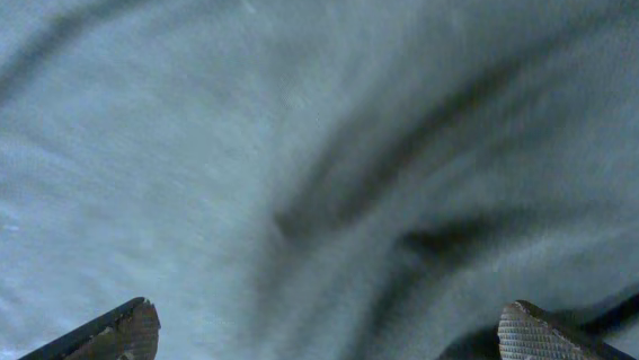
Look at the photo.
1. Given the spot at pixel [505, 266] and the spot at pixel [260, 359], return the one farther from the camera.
the spot at pixel [260, 359]
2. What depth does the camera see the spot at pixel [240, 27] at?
14.3cm
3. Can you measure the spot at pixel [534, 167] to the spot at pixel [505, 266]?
3.9cm
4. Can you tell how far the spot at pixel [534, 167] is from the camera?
12.6cm
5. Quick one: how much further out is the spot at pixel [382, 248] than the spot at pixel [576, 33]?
3.6cm
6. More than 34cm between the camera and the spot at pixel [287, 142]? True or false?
false
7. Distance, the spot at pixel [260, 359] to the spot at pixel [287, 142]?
11.0cm
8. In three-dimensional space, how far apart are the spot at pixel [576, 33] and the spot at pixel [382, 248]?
10.0cm
